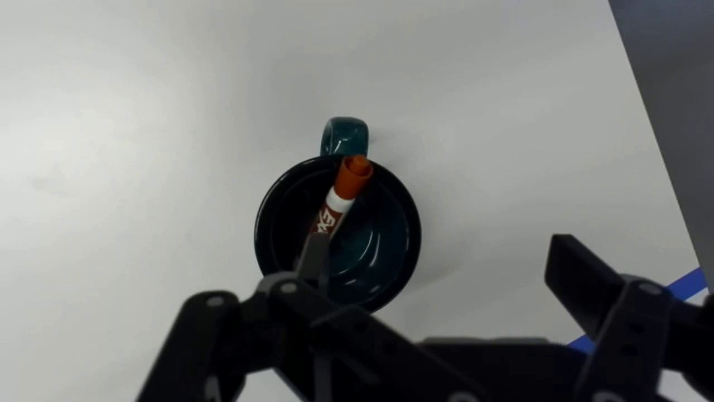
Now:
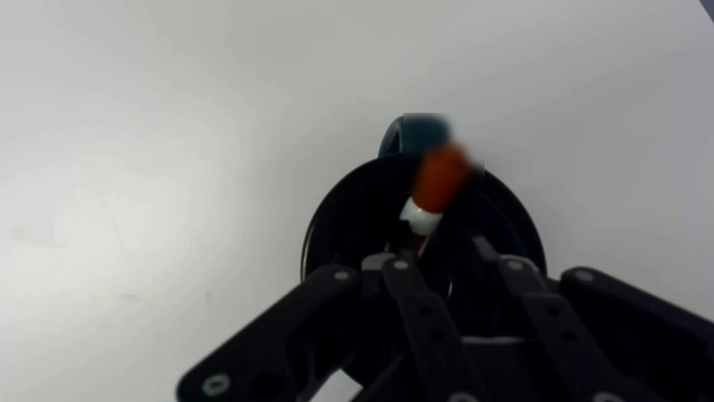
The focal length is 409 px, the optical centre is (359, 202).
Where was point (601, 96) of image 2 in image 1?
[505, 91]
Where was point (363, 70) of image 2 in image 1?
[313, 59]
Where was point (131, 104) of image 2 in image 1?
[118, 80]
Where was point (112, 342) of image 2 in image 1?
[115, 267]
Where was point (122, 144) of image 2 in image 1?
[112, 114]
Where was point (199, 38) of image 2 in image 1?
[174, 23]
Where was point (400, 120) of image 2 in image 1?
[332, 121]
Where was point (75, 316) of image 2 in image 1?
[85, 247]
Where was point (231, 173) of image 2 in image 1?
[203, 143]
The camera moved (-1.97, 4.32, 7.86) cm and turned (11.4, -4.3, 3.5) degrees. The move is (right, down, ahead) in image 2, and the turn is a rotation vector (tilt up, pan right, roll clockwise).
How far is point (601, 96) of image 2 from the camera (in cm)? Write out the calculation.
Same point in image 1: (505, 91)
Lens distortion: small
Corrected for the turn = (505, 91) rotated by (-11.4, 4.3, -3.5) degrees = (530, 164)
Disparity in x = 530 − 601 = -71 px
Pixels from centre = 530 − 359 = 171 px
Depth = (focal length × move right − pixels from centre × move ahead) ÷ disparity = (409 × (-1.97) − 171 × 7.86) ÷ (-71) = (-805.73 − 1344.06) ÷ (-71) = -2149.79 ÷ (-71) = 30.3 cm
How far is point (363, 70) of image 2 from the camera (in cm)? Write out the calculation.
Same point in image 1: (313, 59)
Lens distortion: small
Corrected for the turn = (313, 59) rotated by (-11.4, 4.3, -3.5) degrees = (340, 148)
Disparity in y = 148 − 70 = 78 px
Pixels from centre = 148 − 202 = -54 px
Depth = (focal length × move down − pixels from centre × move ahead) ÷ disparity = (409 × 4.32 − (-54) × 7.86) ÷ 78 = (1766.88 − (-424.44)) ÷ 78 = 2191.32 ÷ 78 = 28.1 cm
